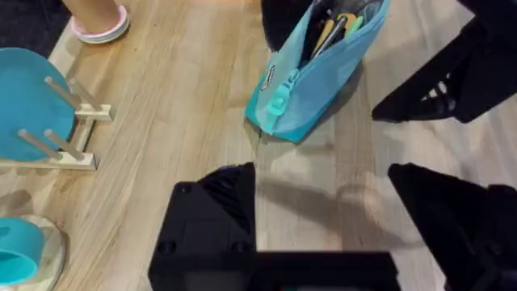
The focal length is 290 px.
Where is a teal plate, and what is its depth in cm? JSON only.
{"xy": [36, 111], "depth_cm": 31.3}
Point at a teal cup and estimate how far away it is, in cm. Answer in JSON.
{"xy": [22, 238], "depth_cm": 23.6}
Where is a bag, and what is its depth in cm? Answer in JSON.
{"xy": [296, 89], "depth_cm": 29.3}
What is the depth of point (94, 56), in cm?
42.2
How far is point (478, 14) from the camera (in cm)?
15.0
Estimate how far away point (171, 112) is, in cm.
37.6
